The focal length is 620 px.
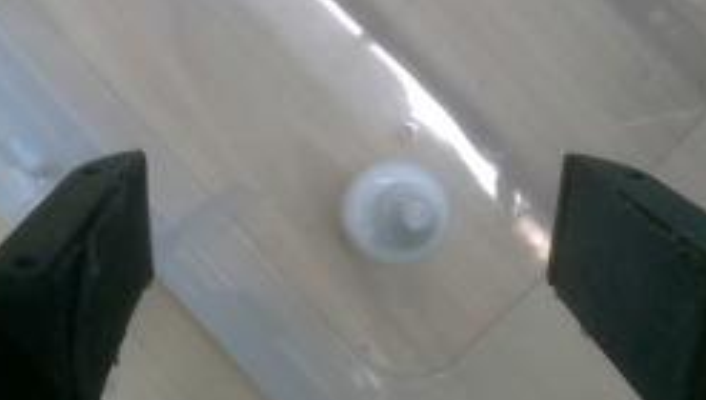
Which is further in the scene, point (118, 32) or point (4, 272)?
point (118, 32)

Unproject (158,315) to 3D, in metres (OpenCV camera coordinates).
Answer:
(-0.071, 0.042, 0.225)

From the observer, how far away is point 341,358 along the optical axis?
23.1 centimetres

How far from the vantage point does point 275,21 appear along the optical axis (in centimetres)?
22.8

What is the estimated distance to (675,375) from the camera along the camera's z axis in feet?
0.261

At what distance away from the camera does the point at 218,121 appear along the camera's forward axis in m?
0.226

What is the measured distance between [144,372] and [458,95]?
0.505 ft

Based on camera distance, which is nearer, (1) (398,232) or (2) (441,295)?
(1) (398,232)

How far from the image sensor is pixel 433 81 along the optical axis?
23.3cm

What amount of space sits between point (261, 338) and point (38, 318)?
0.550 ft

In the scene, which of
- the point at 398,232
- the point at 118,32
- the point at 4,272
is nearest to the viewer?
the point at 4,272

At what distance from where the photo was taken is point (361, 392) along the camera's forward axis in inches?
9.13

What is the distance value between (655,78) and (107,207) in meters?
0.220

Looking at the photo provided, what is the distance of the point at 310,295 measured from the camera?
0.230 meters

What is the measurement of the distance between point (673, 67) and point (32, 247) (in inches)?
9.38

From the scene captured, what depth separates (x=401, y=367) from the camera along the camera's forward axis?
0.764 ft

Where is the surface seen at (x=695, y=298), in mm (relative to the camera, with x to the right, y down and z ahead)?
(39, 11, 76)

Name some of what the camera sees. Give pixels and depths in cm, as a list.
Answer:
- small white round plastic cap (393, 210): 16.1 cm
